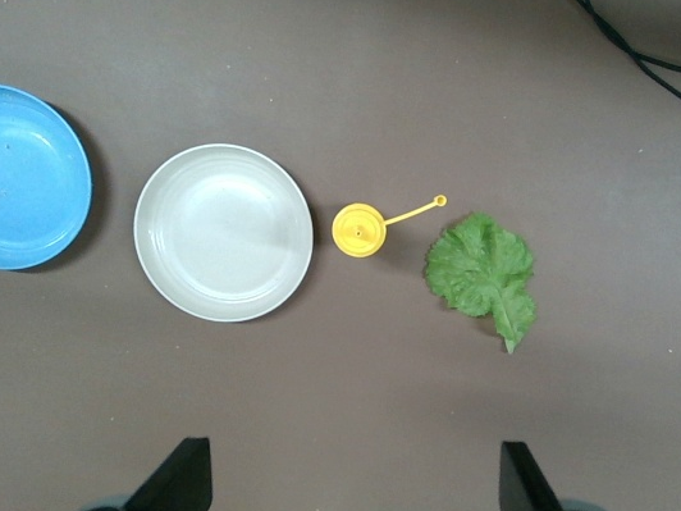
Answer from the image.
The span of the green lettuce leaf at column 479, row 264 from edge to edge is 14.5 cm.
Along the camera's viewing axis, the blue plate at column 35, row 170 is 54.9 cm out.
